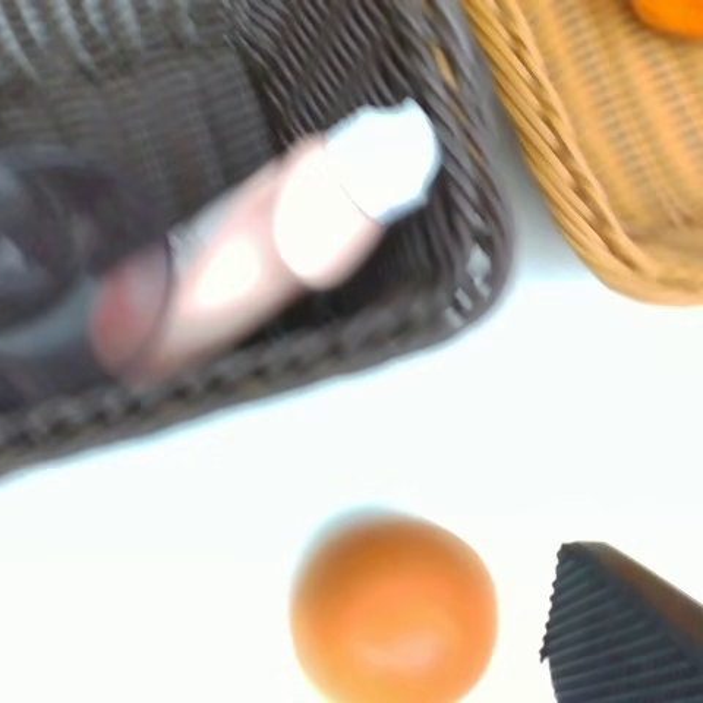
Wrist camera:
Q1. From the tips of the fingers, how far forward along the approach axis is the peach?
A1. The peach is 10.2 cm ahead.

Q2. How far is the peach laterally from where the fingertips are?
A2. Close to 4.0 cm right.

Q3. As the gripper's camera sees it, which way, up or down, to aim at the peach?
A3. Go down to aim at the peach.

